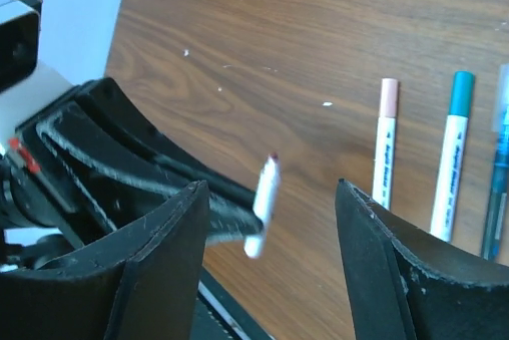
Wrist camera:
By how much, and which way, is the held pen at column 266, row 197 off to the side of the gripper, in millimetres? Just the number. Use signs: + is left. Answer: 3
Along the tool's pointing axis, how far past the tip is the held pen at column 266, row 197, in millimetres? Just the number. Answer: 29
